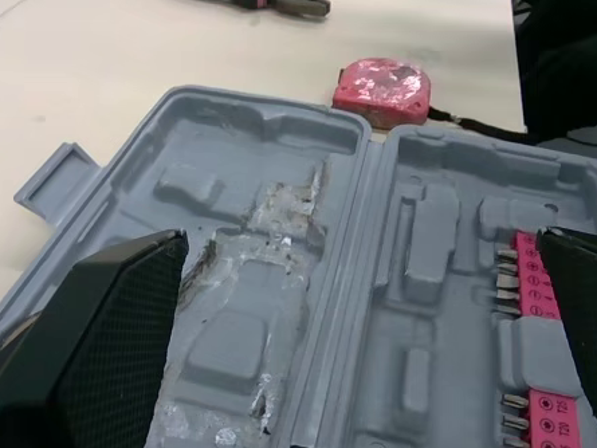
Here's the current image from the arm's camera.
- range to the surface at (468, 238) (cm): 24.5
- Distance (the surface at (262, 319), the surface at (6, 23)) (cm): 33.6
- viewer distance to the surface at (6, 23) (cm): 40.2
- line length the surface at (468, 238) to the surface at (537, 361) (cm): 6.9
